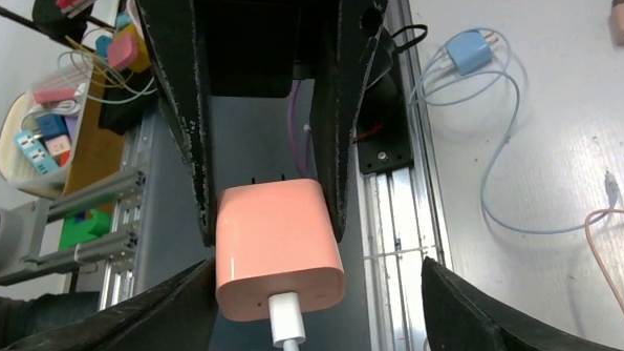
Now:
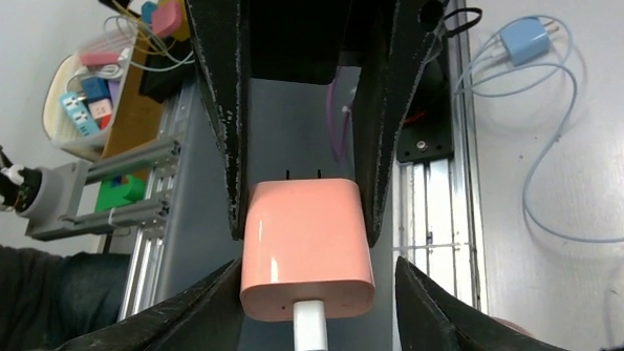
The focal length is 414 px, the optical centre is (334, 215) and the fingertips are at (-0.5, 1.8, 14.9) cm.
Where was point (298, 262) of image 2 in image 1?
[270, 256]
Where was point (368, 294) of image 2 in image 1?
[339, 282]
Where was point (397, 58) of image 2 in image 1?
[345, 62]
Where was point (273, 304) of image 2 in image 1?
[248, 301]
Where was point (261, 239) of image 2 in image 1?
[232, 238]
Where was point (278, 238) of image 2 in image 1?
[248, 235]
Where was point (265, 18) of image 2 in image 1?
[220, 40]
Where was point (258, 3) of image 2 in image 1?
[212, 27]
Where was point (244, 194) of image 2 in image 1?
[213, 201]
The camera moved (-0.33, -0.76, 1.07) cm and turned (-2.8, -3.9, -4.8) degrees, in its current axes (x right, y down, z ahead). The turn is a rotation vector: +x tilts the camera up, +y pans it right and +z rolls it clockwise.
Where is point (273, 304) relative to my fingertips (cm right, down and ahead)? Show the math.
Match in image 1: (248, 301)
Lens distortion: small
With the camera's turn undone = (248, 301) rotated by (2.8, 3.9, 4.8) degrees = (272, 273)
Shift in y = 273 - 304 = -31 px
Pixels from centre = 273 - 215 = 58 px
Depth = (focal length * move down - pixels from centre * move ahead) / shift = (414 * (-0.76) - 58 * 1.07) / (-31) = (-314.64 - 62.06) / (-31) = -376.7 / (-31) = 12.2 cm
Right of the camera = (x - centre x) * depth / focal length = (273 - 334) * 12.2 / 414 = -1.8 cm
Down from the camera = (y - centre y) * depth / focal length = (304 - 215) * 12.2 / 414 = 2.6 cm
Offset = (right, down, depth) - fingertips = (-1.8, 2.6, 12.2) - (-0.5, 1.8, 14.9) = (-1.3, 0.8, -2.7) cm
Would closing now pinch that exact spot? maybe
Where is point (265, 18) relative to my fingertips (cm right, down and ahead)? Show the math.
Match in image 1: (220, 40)
Lens distortion: small
With the camera's turn undone = (220, 40) rotated by (2.8, 3.9, 4.8) degrees = (263, 11)
Shift in y = 11 - 18 = -7 px, too small to triangulate
Depth by eye ≈ 15.4 cm
Right of the camera = (x - centre x) * depth / focal length = (265 - 334) * 15.4 / 414 = -2.6 cm
Down from the camera = (y - centre y) * depth / focal length = (18 - 215) * 15.4 / 414 = -7.3 cm
Offset = (right, down, depth) - fingertips = (-2.6, -7.3, 15.4) - (-0.5, 1.8, 14.9) = (-2.1, -9.1, 0.5) cm
Would closing now pinch that exact spot? no
